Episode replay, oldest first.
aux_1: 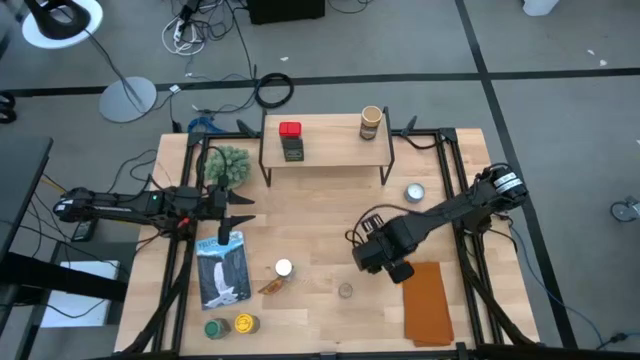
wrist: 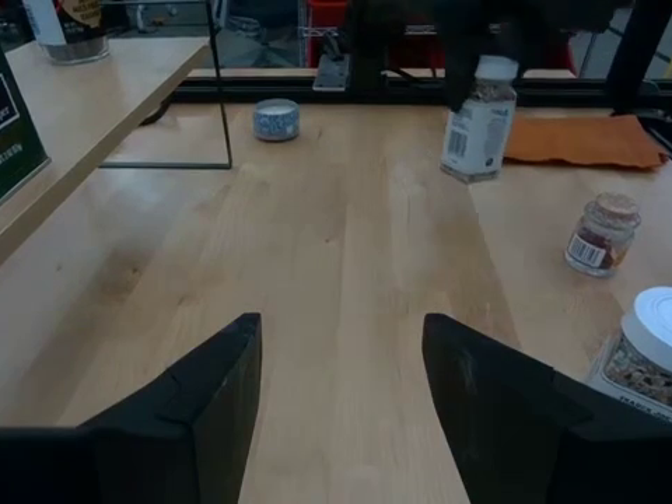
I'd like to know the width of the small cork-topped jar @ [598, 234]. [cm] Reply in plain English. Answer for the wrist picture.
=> The small cork-topped jar @ [598, 234] measures 4.4 cm across.
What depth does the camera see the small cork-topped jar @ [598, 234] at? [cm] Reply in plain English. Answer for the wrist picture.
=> The camera's distance to the small cork-topped jar @ [598, 234] comes out to 36.3 cm.
